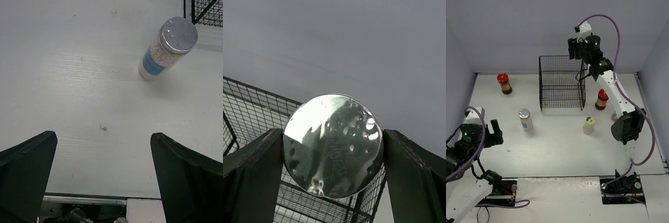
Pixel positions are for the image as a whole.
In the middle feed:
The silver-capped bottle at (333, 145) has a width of 5 cm.
